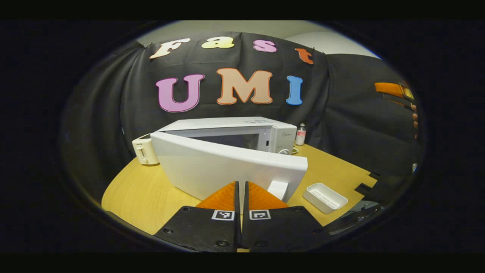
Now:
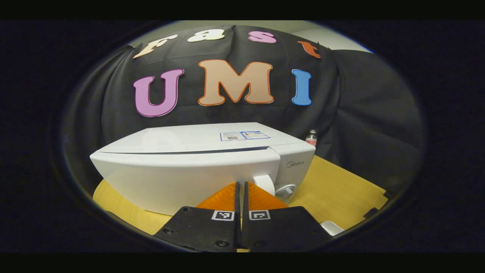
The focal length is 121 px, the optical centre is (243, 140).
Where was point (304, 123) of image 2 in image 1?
[296, 119]
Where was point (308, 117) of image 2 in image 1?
[299, 114]
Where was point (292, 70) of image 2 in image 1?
[287, 77]
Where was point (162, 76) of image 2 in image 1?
[185, 78]
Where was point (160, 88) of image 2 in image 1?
[184, 89]
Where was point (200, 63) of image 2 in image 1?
[217, 71]
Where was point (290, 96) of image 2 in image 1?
[285, 98]
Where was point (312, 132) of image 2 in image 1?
[302, 125]
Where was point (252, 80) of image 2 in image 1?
[257, 85]
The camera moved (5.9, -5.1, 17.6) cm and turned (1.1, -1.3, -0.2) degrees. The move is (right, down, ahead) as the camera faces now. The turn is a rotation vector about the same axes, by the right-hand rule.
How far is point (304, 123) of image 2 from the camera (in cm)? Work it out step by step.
Same point in image 1: (296, 119)
Lens distortion: too large to triangulate
Depth ≈ 65.2 cm
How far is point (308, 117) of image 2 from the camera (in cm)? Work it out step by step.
Same point in image 1: (299, 114)
Lens distortion: too large to triangulate
Depth ≈ 64.2 cm
